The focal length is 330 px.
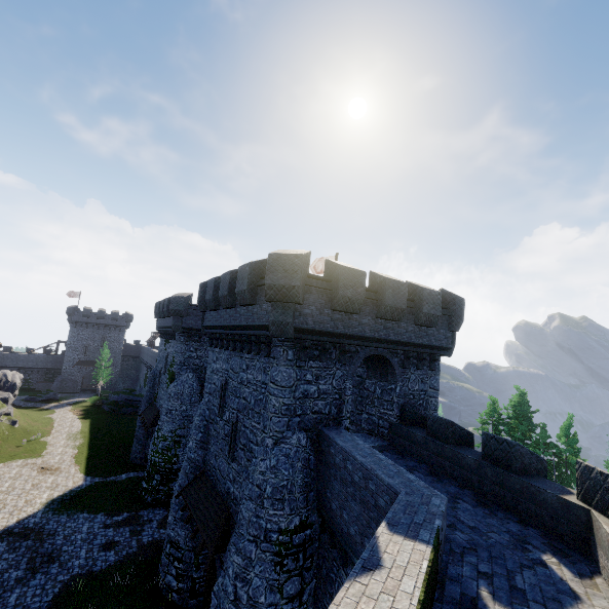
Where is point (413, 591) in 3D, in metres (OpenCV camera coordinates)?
(1.50, 3.94, 4.41)

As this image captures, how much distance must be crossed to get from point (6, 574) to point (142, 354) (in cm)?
5702

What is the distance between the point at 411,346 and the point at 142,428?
1225 inches

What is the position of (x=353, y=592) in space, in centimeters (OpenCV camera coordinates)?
(66, 384, 430)

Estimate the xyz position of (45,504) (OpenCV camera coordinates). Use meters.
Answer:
(-19.11, 14.90, 24.33)

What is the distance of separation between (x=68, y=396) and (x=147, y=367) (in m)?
14.3

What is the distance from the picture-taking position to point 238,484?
552 inches

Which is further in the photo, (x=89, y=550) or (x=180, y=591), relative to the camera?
(x=89, y=550)

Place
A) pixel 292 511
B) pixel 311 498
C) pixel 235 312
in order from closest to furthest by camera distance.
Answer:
pixel 292 511
pixel 311 498
pixel 235 312

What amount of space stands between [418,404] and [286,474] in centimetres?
809

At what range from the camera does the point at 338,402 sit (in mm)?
13868

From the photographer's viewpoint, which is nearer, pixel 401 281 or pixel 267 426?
pixel 267 426

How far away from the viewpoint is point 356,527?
9.43m

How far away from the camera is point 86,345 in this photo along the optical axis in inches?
2691

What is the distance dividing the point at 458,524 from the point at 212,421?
13.4 meters

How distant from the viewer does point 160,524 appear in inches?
931

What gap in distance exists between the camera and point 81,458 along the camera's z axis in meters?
33.3

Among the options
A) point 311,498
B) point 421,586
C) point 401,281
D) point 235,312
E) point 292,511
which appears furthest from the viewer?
point 235,312

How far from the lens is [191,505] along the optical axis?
16.1m

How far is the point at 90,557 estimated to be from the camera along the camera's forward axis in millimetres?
19536

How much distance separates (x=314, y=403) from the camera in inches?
521

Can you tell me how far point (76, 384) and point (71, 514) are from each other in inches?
2057
